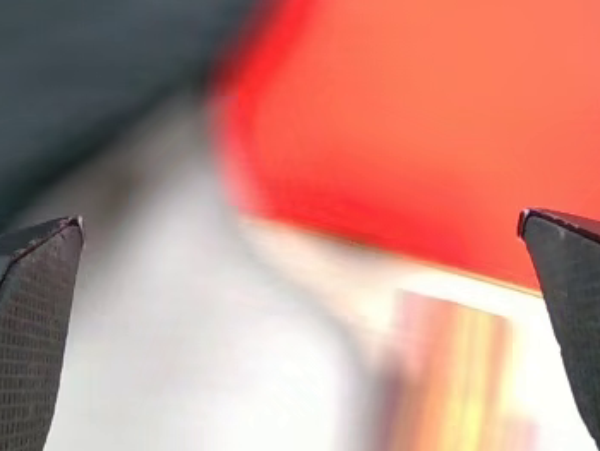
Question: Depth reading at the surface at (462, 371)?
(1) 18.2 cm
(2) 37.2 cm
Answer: 1

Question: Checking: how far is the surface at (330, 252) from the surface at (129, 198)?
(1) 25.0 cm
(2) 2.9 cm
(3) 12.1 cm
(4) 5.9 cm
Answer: 4

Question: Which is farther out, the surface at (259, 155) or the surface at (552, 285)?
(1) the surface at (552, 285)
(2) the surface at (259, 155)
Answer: 2

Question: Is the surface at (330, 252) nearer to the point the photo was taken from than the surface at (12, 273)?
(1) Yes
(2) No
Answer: 2

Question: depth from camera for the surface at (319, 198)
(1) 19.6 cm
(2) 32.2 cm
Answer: 1

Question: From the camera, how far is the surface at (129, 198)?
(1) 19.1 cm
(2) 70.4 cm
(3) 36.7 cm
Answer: 1

